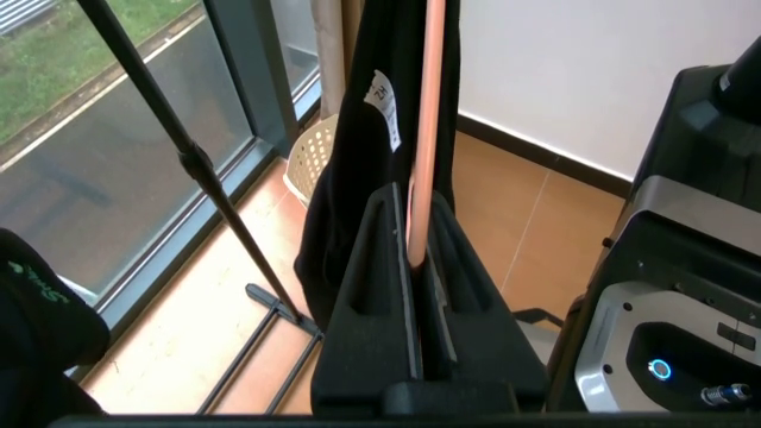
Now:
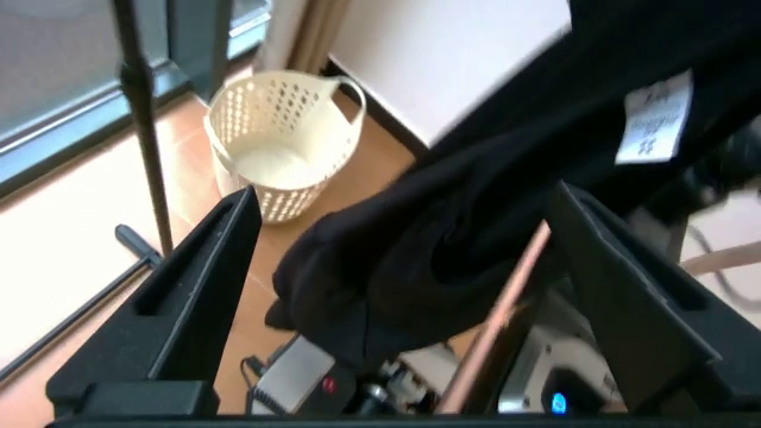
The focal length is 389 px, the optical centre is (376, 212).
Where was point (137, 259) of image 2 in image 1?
[267, 310]
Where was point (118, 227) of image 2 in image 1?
[247, 286]
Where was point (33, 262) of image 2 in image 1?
[194, 328]
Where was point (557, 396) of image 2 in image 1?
[654, 362]
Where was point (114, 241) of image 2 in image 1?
[247, 298]
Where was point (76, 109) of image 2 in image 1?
[197, 200]
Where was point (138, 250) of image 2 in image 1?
[266, 302]
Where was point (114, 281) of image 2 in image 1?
[253, 332]
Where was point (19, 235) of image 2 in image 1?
[181, 309]
